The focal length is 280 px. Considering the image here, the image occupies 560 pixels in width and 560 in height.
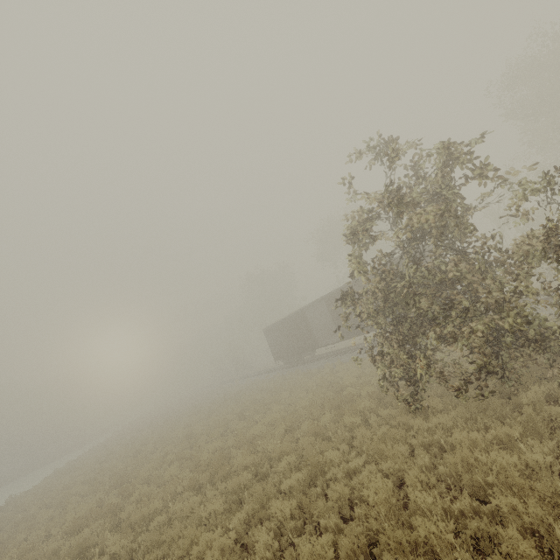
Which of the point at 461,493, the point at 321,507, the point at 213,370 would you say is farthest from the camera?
the point at 213,370

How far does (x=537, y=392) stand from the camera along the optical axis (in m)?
6.04

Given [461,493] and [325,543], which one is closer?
[325,543]

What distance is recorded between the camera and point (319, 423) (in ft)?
33.1

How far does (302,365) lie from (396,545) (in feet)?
77.1

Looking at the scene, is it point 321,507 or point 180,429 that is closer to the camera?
point 321,507

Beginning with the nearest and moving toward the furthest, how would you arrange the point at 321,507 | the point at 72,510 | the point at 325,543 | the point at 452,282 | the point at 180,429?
the point at 325,543
the point at 321,507
the point at 452,282
the point at 72,510
the point at 180,429

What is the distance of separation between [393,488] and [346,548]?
1.69 meters

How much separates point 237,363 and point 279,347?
2456cm

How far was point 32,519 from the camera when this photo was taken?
13430 millimetres

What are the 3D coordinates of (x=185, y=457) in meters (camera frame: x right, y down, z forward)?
(-4.40, 8.21, 12.98)

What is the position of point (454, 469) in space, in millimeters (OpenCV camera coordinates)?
(3266, 3544, 5238)

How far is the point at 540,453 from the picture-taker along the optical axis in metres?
4.72

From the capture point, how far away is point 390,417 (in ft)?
27.5

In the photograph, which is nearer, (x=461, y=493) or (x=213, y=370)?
(x=461, y=493)

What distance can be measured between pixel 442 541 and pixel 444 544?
14 cm

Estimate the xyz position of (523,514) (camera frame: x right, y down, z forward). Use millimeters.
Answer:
(3311, 3180, 3805)

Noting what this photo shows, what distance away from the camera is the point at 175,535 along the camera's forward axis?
6676 millimetres

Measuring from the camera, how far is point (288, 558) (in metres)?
4.77

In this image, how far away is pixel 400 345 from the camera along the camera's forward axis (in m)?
7.89

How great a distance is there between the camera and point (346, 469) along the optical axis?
6789mm

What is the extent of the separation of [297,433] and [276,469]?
2923mm

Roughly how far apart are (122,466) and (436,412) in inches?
723
